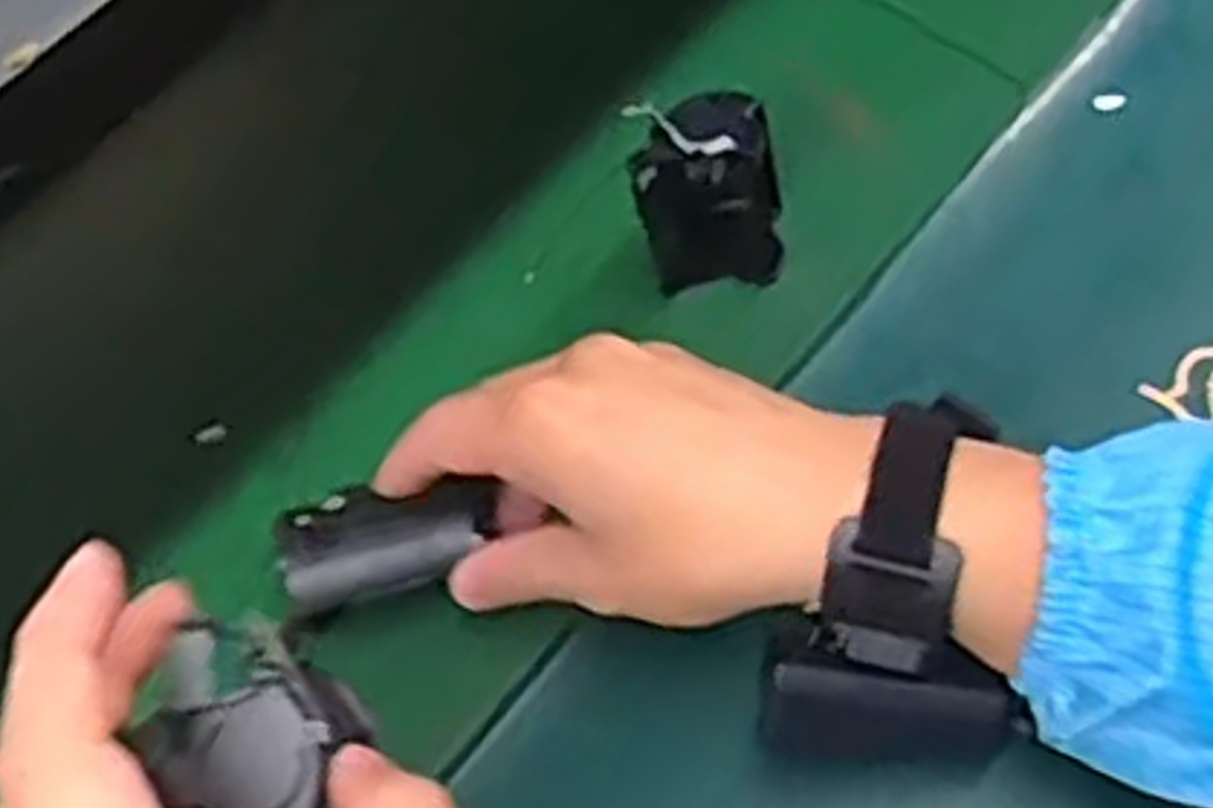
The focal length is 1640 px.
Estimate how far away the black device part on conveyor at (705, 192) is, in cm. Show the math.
Edge pixels: (705, 91), (705, 283)
Actual size ≈ 7.0 cm
Size in pixels = 283 − 91 = 192 px
Depth = focal length × actual size ÷ size in pixels = 1640 × 7.0 ÷ 192 = 59.8 cm
